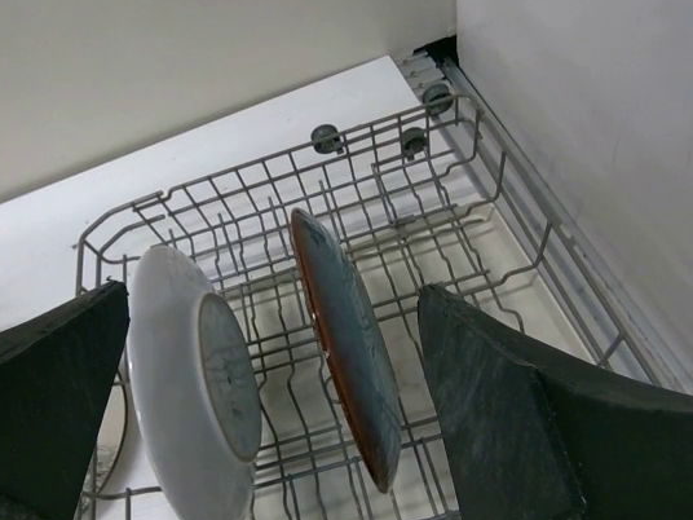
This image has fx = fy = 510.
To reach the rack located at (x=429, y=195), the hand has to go right.
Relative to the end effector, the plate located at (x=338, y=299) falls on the right.
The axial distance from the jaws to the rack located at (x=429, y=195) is 30.7 centimetres.
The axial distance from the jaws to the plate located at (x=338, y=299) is 8.4 centimetres.
